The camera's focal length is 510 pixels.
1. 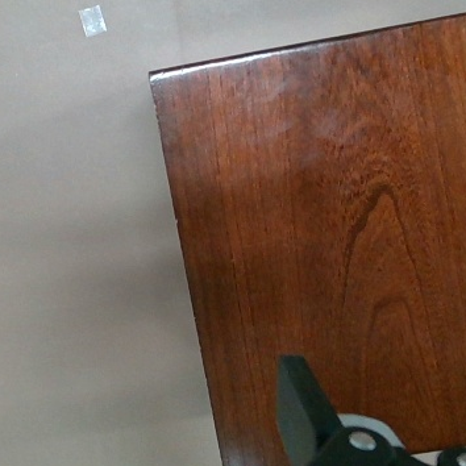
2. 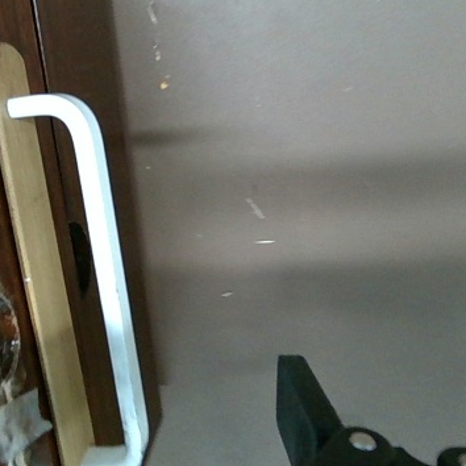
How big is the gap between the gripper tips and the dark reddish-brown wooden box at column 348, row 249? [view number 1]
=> That's about 27.0cm.
